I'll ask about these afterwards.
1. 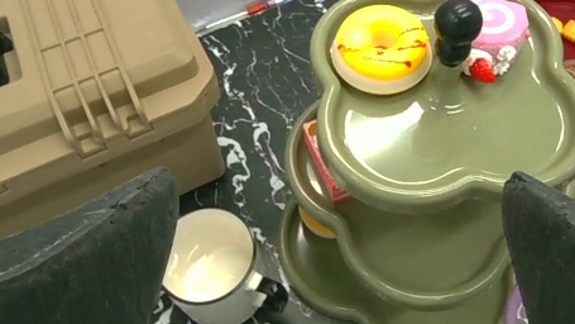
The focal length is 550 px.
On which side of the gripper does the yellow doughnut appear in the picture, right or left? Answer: Right.
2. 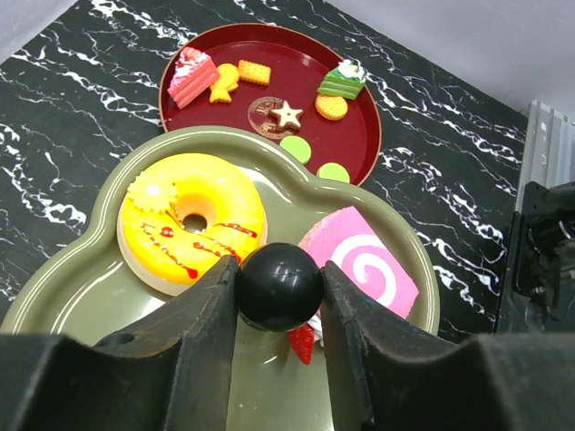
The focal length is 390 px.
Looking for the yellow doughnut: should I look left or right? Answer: Left.
